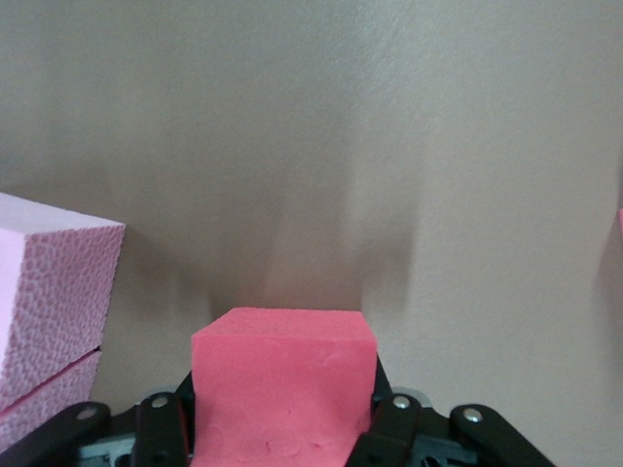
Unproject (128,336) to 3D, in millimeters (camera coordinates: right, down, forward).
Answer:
(-88, 46, 177)

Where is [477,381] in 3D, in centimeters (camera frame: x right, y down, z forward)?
(7.9, 7.0, 18.2)

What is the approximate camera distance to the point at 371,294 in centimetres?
17.7

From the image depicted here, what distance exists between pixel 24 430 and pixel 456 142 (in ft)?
0.674

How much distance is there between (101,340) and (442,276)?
0.536ft

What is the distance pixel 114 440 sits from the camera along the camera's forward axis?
10.4cm

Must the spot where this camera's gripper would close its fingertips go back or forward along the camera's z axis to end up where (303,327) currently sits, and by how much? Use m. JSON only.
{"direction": "back", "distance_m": 0.032}

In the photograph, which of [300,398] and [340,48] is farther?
[340,48]

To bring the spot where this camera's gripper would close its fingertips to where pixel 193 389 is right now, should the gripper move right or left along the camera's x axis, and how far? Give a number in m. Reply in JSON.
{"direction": "left", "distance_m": 0.029}

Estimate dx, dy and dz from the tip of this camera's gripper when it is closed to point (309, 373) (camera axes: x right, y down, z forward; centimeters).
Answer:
(0.9, -2.0, -4.8)

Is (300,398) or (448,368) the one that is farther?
(448,368)

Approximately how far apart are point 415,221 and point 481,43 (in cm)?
8.4

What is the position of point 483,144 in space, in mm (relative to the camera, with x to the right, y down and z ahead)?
(77, -42, 171)

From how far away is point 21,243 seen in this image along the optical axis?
0.371ft

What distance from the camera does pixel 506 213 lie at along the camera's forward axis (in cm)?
17.4

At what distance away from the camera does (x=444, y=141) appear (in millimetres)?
171

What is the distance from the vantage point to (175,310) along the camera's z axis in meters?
0.176

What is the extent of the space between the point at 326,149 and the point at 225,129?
1.81 inches

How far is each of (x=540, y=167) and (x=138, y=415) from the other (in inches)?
7.38

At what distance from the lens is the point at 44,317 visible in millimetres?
131

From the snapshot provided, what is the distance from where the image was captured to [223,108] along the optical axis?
0.167m

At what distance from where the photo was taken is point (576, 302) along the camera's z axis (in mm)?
179

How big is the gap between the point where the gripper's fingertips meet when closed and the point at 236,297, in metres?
0.045

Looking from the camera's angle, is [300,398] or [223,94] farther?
[223,94]

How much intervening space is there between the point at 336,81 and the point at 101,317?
15.1cm
